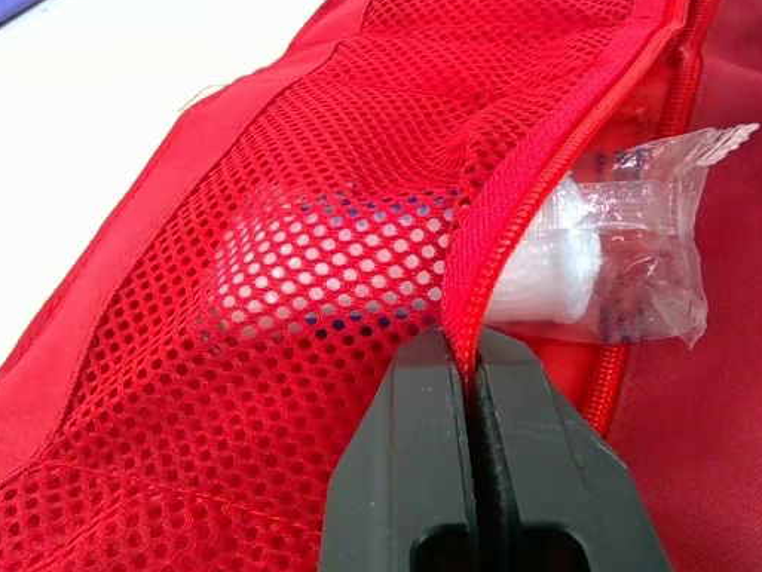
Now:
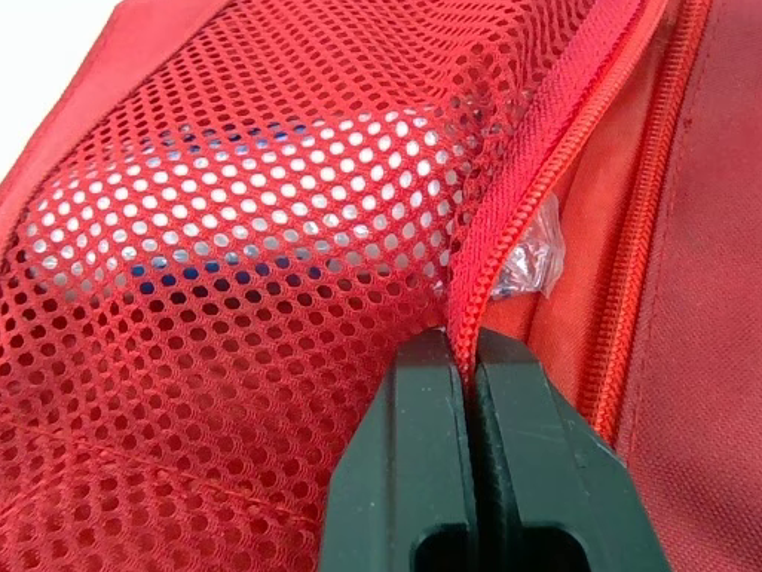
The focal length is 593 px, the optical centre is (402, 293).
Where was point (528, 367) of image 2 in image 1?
on the gripper
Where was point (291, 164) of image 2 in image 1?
[319, 243]
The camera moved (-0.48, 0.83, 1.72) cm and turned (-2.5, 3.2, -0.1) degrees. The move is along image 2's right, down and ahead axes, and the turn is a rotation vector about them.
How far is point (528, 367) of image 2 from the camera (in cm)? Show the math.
Same point in image 1: it moves with the camera, so can't triangulate
Estimated depth ≈ 7.5 cm
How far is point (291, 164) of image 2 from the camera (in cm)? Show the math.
Same point in image 1: (319, 243)
Lens distortion: small
Without the rotation = (319, 243) rotated by (2.5, -3.2, 0.1) degrees = (285, 216)
Parallax in y = 216 − 164 = 52 px
Pixels from centre = 216 − 293 = -77 px
Depth = (focal length × move down − pixels from centre × move ahead) / parallax = (593 × 0.83 − (-77) × 1.72) / 52 = (492.19 − (-132.44)) / 52 = 624.63 / 52 = 12.0 cm
